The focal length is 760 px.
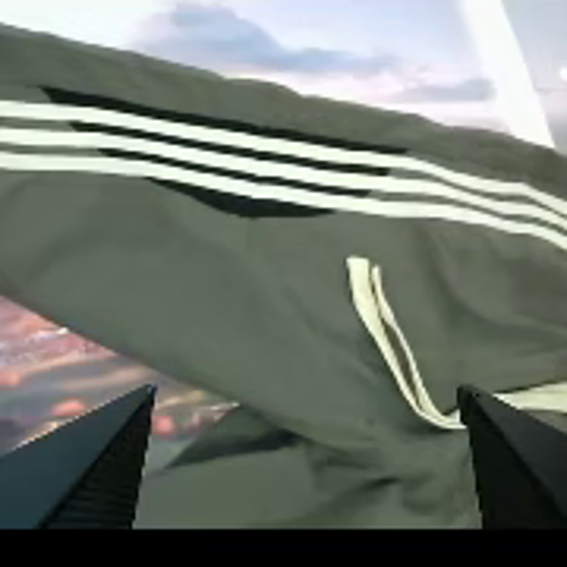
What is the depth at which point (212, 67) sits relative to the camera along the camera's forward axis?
0.462m

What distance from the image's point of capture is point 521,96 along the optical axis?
53.3cm

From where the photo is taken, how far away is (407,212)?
0.460 metres

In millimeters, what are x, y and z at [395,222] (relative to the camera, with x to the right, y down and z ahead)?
(67, -37, 454)

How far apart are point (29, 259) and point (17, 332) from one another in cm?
3.7

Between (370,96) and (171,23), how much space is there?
134 mm

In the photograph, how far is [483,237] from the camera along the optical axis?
47.1cm

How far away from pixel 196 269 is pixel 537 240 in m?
0.225

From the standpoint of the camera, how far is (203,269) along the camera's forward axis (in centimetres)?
40.3

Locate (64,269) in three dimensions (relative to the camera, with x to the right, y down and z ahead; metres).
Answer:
(-0.111, -0.007, 0.382)

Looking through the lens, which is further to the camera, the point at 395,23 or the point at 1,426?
the point at 395,23

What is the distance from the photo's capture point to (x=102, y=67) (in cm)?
42.9

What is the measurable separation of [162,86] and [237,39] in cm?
7.1

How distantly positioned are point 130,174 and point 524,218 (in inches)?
9.92

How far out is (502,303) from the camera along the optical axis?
0.453 metres

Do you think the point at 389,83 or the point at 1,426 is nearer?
the point at 1,426

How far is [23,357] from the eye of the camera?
372mm

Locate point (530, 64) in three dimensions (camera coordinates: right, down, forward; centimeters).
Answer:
(17.9, -15.8, 54.7)

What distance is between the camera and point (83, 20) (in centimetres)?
45.1

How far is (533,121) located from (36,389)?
37.4cm
